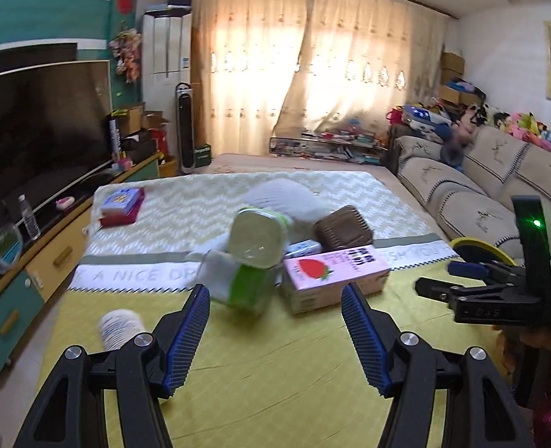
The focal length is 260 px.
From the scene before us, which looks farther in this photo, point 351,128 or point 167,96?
point 351,128

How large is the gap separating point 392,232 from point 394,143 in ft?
7.704

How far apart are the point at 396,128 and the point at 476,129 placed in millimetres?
884

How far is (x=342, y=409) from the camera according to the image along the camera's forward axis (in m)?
0.169

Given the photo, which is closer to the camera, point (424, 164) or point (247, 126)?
point (424, 164)

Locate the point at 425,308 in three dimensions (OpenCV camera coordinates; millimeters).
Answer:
(189, 105, 266)

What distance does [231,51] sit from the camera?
235.5 cm

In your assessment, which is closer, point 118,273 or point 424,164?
point 118,273

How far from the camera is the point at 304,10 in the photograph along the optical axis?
2.071 m

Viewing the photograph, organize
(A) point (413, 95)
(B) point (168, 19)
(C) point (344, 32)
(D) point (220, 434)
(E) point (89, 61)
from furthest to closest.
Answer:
1. (A) point (413, 95)
2. (C) point (344, 32)
3. (B) point (168, 19)
4. (E) point (89, 61)
5. (D) point (220, 434)

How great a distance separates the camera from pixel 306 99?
2.667 metres

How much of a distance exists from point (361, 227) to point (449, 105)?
2834 mm

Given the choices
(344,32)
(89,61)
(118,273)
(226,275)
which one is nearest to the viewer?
(226,275)

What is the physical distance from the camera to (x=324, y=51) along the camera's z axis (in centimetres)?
234.0

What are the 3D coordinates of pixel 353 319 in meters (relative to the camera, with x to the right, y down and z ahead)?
(0.033, 0.040, 0.099)

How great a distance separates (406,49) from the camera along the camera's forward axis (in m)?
2.171

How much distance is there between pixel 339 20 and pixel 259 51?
996mm

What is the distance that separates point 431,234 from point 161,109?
2.561 m

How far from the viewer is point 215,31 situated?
221.5 centimetres

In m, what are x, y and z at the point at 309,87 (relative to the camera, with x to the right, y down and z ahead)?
(0.391, -1.549, 2.585)

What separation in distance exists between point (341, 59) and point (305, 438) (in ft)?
10.125

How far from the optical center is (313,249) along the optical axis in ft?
1.064

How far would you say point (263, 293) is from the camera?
250 millimetres
